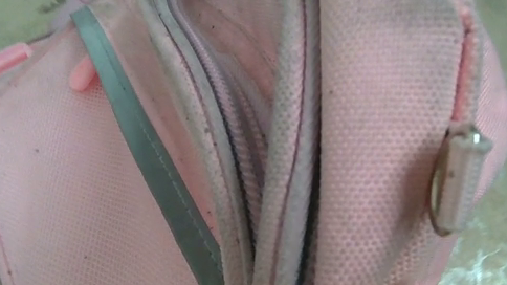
- Calculate the distance from the metal zip slider at <465, 149> to the pink backpack at <339, 168>.
- About 0.02 m
- Sanity check: how long is the metal zip slider at <465, 149> really?
- About 0.02 m
